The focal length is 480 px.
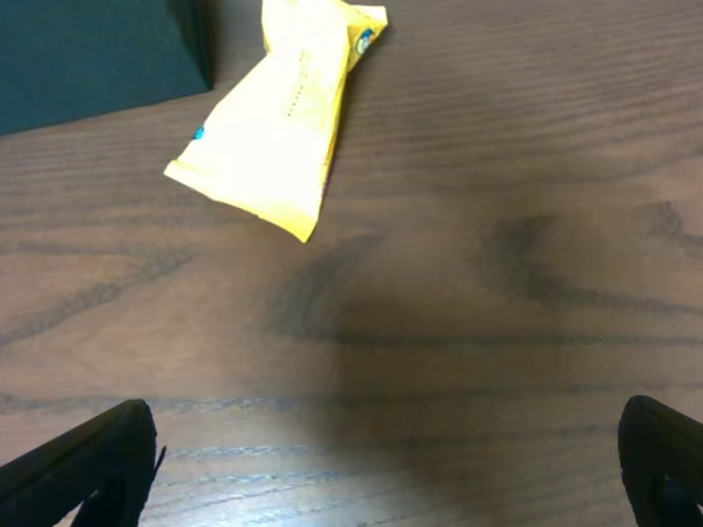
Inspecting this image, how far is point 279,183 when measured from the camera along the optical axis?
0.681 ft

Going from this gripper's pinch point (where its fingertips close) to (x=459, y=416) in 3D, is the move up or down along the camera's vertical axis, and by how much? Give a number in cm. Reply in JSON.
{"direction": "down", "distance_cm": 2.6}

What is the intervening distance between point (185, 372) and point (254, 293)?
42 mm

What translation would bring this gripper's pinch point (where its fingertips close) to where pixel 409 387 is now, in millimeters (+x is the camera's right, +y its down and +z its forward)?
(18, 16, 97)

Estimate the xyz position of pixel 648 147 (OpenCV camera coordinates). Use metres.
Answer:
(0.142, -0.056, 0.218)

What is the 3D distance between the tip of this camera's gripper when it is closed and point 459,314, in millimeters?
113

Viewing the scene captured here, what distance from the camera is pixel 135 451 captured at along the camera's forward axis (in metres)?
0.094

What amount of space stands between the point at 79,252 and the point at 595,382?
0.229 m

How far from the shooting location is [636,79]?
0.754ft

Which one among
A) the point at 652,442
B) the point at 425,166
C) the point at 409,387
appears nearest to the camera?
the point at 652,442

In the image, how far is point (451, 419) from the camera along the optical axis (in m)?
0.187

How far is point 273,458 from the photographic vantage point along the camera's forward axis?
0.187 meters

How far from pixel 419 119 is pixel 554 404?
143mm

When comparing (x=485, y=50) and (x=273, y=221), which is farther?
(x=485, y=50)

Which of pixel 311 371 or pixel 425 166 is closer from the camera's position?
pixel 311 371

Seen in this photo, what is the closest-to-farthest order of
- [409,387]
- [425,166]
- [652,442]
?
[652,442] < [409,387] < [425,166]

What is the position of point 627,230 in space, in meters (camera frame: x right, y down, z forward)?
(0.125, -0.015, 0.206)

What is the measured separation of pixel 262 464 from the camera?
0.186m

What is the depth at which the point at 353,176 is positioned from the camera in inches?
8.73

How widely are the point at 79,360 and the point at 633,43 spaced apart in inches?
11.99

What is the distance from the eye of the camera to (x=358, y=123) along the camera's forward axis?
0.757 feet

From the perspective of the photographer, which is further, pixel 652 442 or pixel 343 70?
pixel 343 70

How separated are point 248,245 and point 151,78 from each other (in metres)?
0.091

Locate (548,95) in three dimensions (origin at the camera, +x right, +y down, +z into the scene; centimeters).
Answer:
(9.8, -8.3, 23.0)

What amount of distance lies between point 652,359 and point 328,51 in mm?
189

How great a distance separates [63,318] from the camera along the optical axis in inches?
8.24

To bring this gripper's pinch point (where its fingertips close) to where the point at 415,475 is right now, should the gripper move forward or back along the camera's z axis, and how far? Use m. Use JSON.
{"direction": "forward", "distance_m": 0.087}
